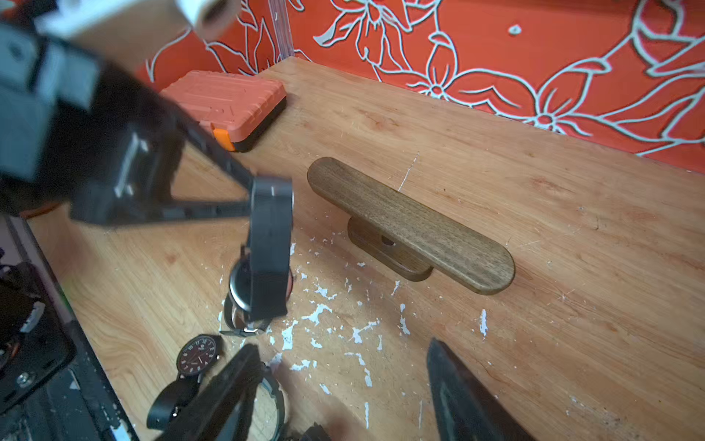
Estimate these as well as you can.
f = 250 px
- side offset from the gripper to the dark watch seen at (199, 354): left by 159 millimetres
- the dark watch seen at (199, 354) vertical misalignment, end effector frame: down by 158 millimetres
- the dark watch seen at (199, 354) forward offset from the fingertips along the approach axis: 113 millimetres
